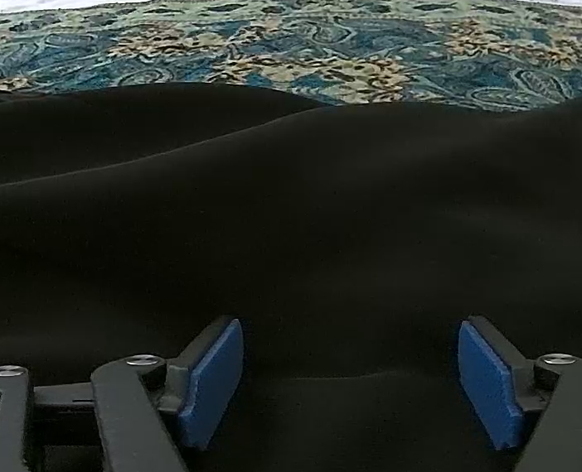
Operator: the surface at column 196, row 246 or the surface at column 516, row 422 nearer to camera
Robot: The surface at column 516, row 422 sits closer.
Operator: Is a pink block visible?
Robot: No.
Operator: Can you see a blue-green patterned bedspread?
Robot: Yes.
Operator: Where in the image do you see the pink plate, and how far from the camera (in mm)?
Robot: I'd need a view that shows the pink plate, and this one doesn't.
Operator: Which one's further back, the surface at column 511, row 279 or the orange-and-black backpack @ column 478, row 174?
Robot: I can't tell, because I don't see any orange-and-black backpack.
